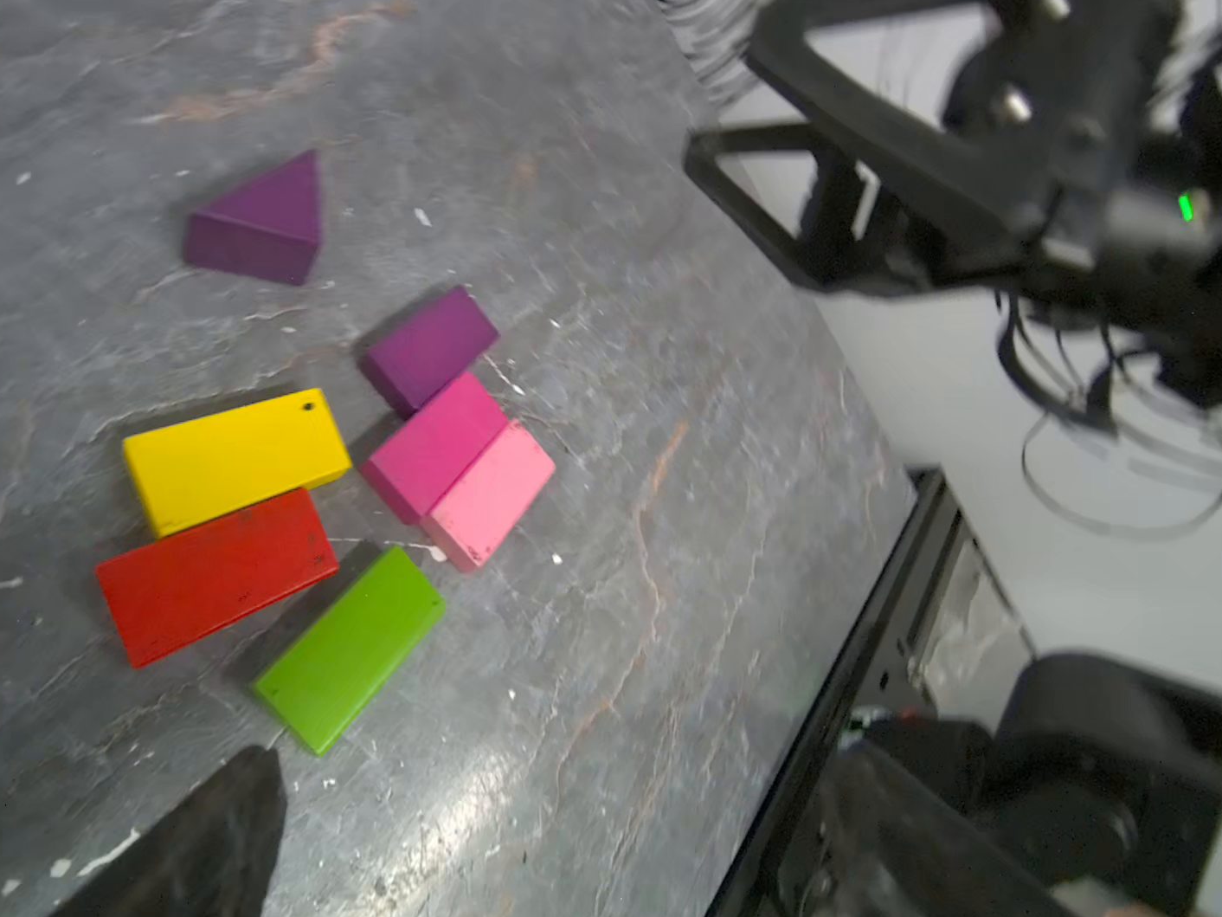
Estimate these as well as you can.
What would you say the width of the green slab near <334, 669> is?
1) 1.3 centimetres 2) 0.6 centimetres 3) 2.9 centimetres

3) 2.9 centimetres

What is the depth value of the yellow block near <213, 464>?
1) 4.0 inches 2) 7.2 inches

2) 7.2 inches

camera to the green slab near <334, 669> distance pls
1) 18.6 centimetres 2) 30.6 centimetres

1) 18.6 centimetres

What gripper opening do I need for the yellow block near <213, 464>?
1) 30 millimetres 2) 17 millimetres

1) 30 millimetres

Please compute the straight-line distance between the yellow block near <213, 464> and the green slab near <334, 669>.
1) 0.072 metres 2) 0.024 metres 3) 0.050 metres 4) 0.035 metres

1) 0.072 metres

